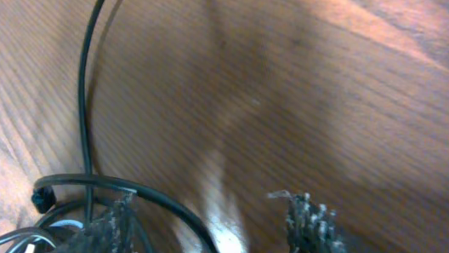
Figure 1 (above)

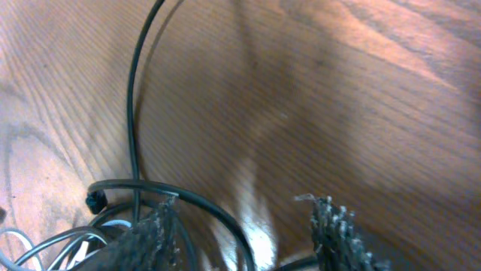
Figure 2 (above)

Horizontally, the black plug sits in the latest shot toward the left.
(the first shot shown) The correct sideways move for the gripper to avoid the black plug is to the right.
